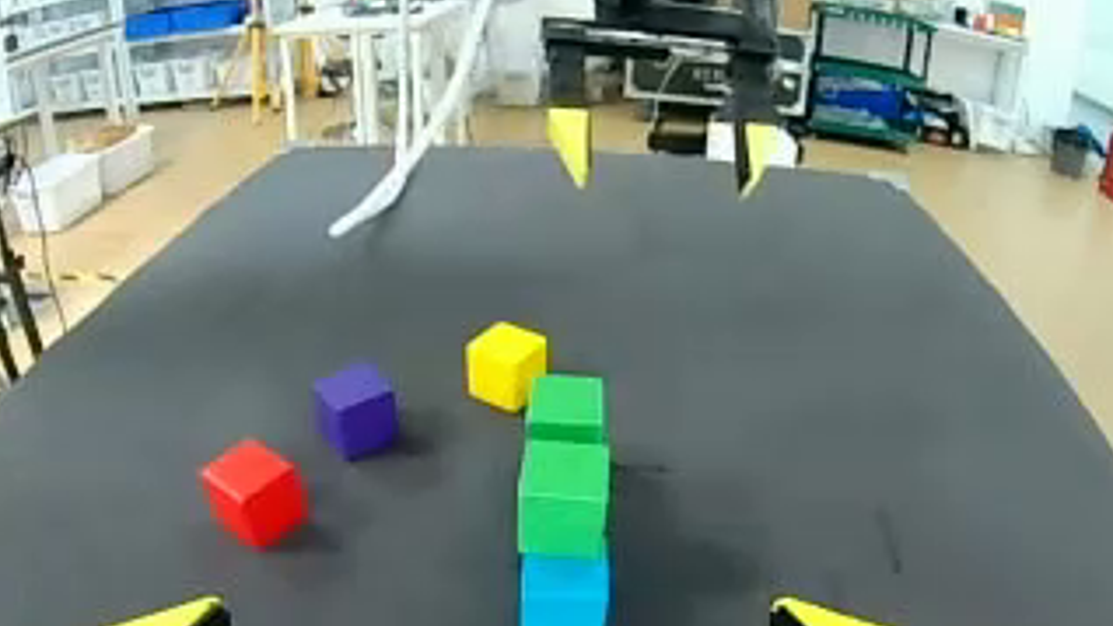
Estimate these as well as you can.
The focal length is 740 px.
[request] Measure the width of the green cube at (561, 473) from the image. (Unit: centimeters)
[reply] 2.9 centimeters
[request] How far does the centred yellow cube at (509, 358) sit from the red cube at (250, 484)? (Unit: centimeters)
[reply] 14.3 centimeters
